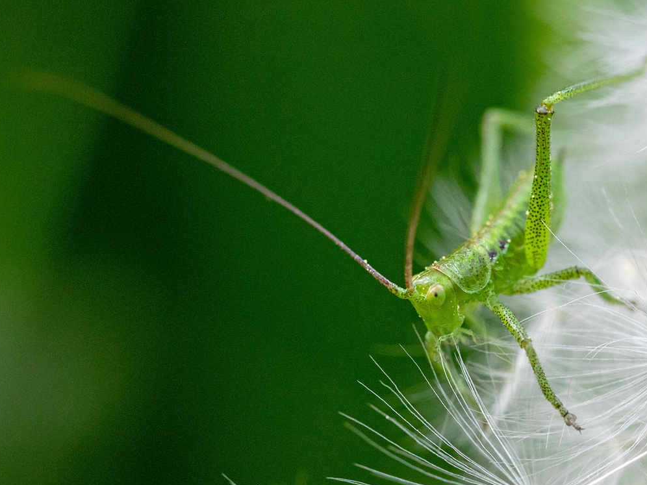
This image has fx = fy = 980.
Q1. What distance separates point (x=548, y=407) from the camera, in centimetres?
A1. 3.6

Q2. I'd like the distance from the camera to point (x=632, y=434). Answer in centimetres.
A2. 3.4

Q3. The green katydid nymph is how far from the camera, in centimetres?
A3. 3.8

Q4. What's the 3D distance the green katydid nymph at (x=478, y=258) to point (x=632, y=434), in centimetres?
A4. 0.9

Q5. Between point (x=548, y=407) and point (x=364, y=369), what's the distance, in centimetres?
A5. 1.0

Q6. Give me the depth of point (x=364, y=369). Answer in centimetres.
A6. 4.3

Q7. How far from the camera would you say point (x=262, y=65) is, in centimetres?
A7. 4.3

